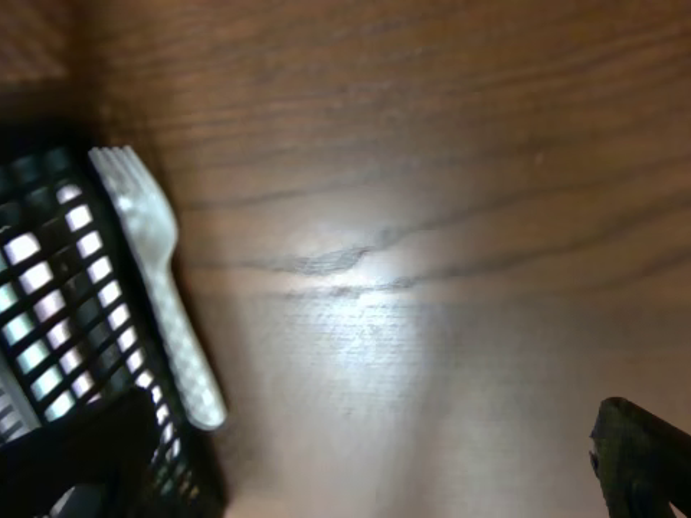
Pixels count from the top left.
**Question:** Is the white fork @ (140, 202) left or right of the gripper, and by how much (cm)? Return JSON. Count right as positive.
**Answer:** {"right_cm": -10.4}

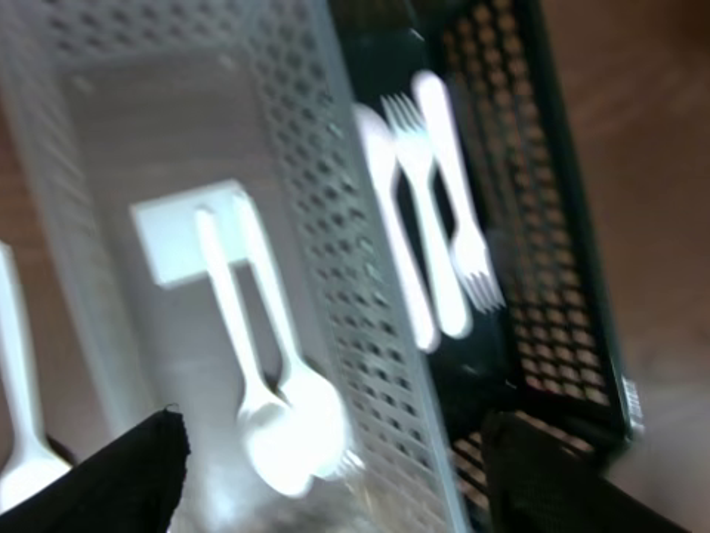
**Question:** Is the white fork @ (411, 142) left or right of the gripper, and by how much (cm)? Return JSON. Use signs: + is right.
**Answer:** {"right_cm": 5.3}

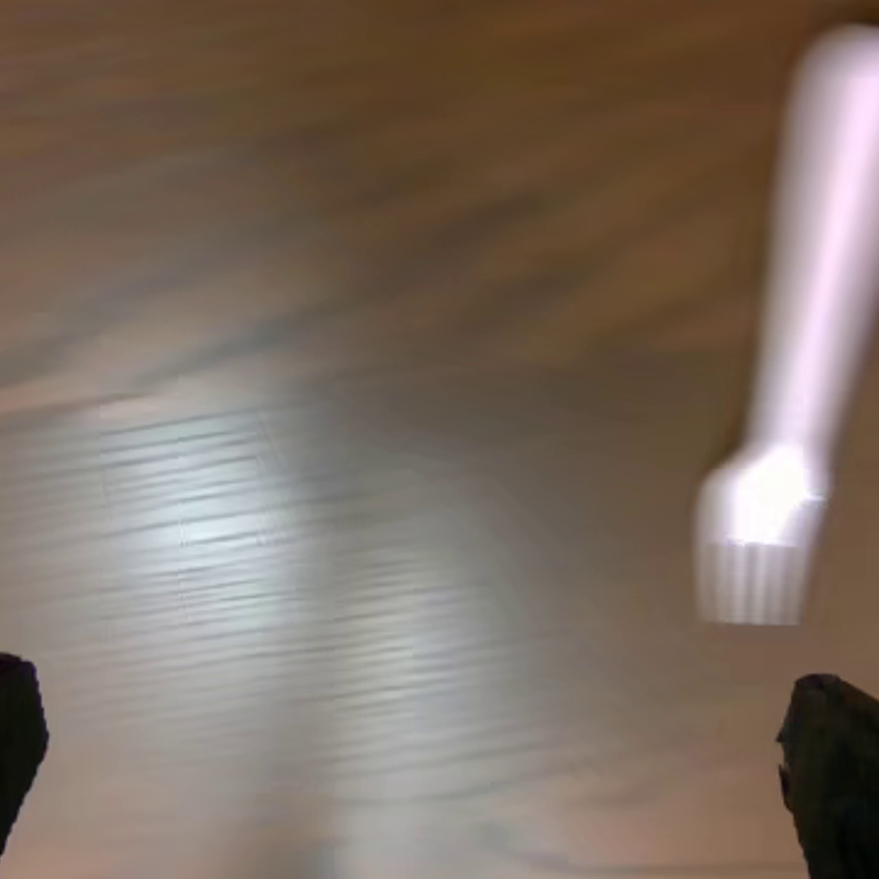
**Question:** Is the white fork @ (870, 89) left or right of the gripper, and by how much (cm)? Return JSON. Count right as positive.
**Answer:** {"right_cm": 10.6}

